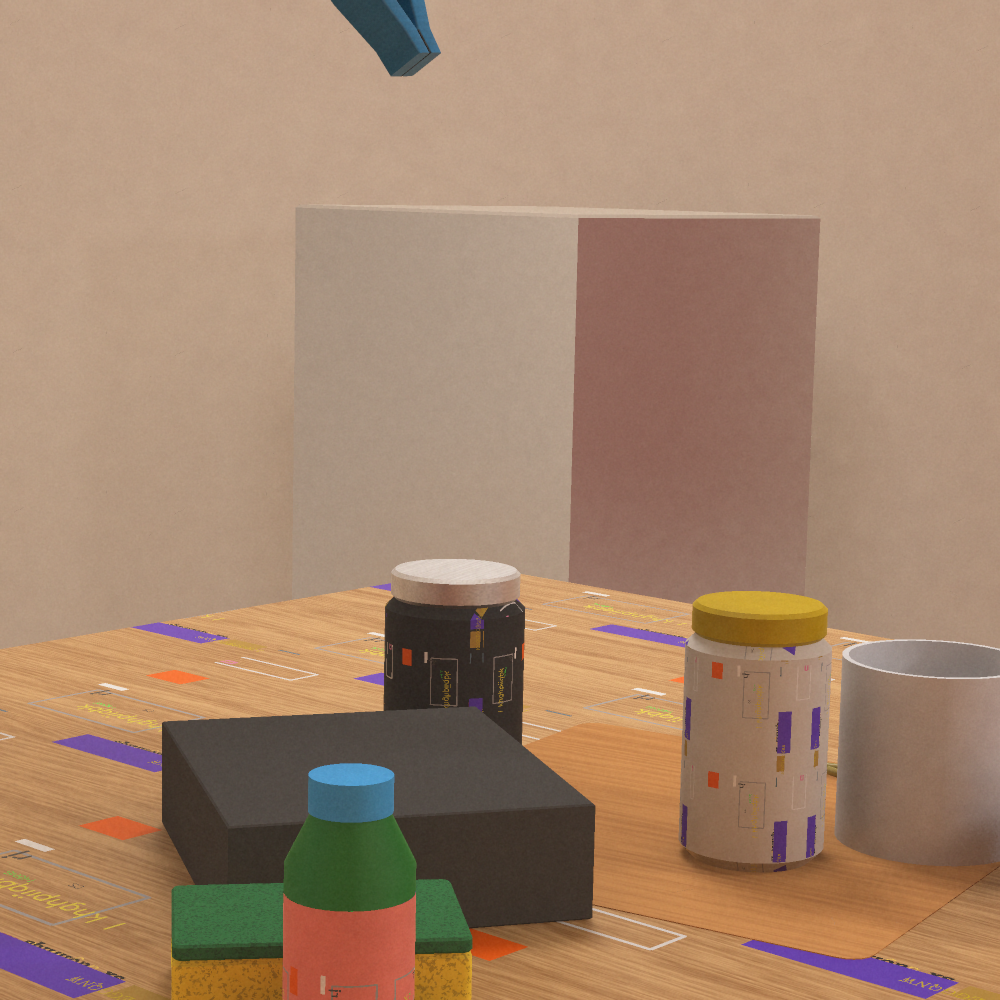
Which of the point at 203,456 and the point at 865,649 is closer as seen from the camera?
the point at 865,649

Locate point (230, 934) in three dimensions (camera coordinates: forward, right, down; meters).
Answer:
(0.833, -0.099, 0.160)

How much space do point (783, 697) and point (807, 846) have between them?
0.073 metres

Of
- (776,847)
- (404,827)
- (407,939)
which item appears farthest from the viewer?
(776,847)

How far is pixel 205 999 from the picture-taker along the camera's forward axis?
32.41 inches

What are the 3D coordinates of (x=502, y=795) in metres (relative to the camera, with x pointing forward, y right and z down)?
(0.961, 0.001, 0.126)

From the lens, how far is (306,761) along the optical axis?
3.310 feet

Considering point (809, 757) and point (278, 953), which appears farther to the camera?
point (809, 757)

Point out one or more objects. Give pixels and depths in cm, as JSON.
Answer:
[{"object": "jar", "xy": [456, 639], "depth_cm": 115.0}]

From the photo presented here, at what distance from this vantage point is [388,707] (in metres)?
1.177

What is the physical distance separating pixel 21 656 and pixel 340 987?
721 millimetres

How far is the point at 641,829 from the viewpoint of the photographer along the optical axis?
3.584ft

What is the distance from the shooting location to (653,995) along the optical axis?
0.872 m

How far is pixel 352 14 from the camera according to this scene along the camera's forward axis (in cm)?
119.0

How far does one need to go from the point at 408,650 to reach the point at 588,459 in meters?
1.489

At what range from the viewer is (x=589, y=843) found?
3.125 ft

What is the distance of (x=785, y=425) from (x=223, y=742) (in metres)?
1.967

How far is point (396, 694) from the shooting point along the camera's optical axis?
46.01 inches
